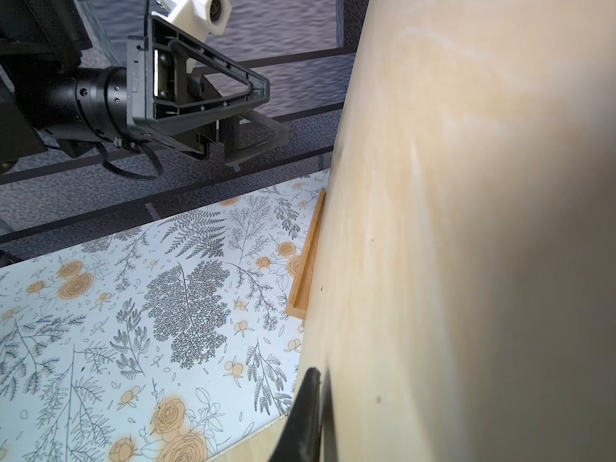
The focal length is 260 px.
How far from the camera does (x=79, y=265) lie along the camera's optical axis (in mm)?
418

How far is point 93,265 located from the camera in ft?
1.360

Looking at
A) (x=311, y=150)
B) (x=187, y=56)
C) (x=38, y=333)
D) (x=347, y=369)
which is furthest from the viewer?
(x=311, y=150)

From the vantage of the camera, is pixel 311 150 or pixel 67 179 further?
pixel 311 150

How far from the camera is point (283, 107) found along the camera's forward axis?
0.506 metres

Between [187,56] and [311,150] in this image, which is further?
[311,150]

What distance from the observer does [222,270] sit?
0.382 m

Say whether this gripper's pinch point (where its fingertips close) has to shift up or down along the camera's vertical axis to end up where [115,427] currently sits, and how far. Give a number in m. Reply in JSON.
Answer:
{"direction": "down", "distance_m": 0.119}

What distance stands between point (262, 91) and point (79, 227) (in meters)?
0.481

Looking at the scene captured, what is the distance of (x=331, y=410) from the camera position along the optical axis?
8.4 cm

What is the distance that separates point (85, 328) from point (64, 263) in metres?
0.140

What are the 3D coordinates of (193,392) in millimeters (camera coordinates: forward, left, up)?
(272, 113, -152)

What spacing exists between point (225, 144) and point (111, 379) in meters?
0.260

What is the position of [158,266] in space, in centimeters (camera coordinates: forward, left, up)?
(39.9, 21.3, -4.8)

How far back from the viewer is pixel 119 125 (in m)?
0.238

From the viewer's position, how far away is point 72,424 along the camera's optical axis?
0.267 m

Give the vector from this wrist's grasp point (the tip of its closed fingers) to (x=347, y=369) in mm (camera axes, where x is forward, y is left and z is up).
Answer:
(-11, -2, 9)

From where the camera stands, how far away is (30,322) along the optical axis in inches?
13.98

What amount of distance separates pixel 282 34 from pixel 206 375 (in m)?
0.471

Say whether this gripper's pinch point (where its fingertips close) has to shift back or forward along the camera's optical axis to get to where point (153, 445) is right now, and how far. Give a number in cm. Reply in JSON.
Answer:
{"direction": "forward", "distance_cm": 15.2}

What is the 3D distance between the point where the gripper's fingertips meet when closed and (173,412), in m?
0.245

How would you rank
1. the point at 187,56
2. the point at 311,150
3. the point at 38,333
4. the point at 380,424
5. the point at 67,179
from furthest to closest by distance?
the point at 311,150
the point at 67,179
the point at 38,333
the point at 187,56
the point at 380,424

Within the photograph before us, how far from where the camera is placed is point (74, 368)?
1.004 feet

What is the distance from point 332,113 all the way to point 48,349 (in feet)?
1.792

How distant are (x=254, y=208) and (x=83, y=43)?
0.920 ft

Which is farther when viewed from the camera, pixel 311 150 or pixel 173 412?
pixel 311 150

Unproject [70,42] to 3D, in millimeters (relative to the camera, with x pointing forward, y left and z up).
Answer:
(222, 181, 135)
